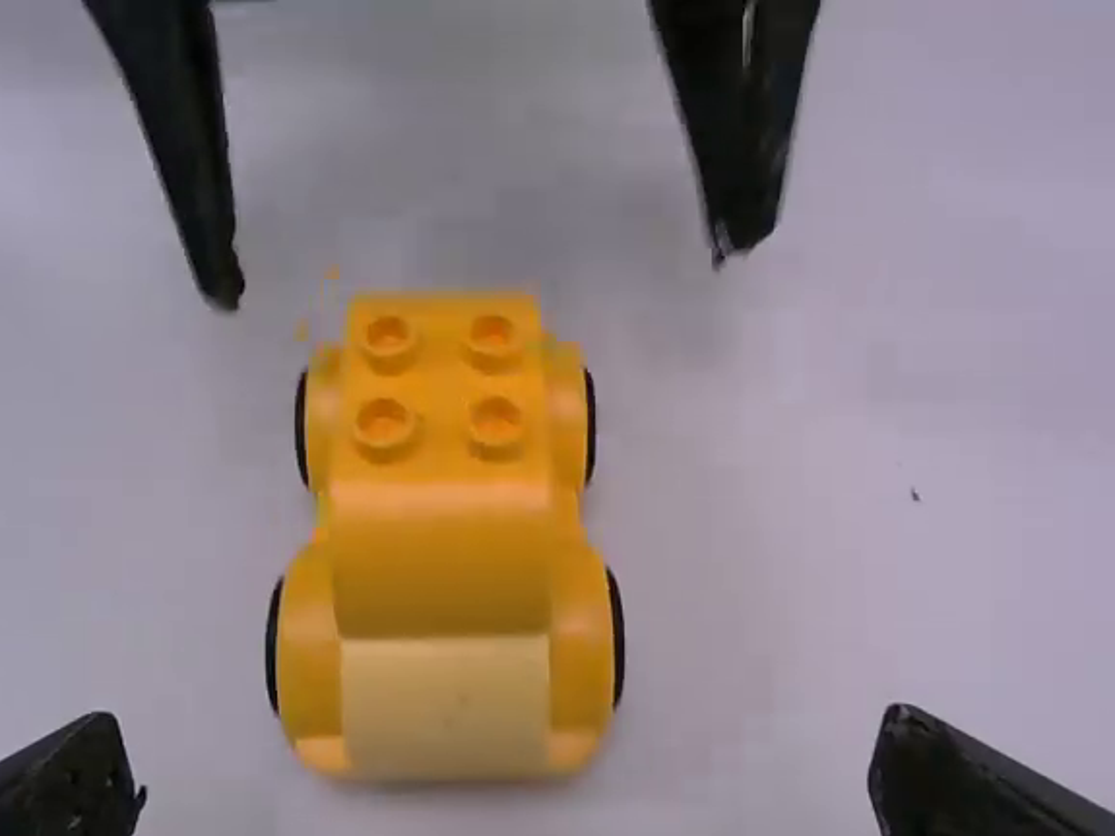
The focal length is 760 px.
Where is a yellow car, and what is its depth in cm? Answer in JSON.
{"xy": [441, 546], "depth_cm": 10.9}
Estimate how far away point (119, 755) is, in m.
0.094
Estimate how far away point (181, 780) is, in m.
0.141
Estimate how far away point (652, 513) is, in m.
0.174
